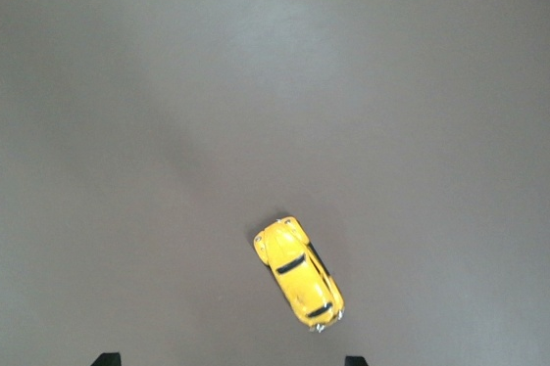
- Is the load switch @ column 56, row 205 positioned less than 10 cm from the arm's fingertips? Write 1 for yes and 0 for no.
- I can't tell, because I don't see any load switch.
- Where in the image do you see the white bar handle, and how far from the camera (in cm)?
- This photo doesn't show any white bar handle.
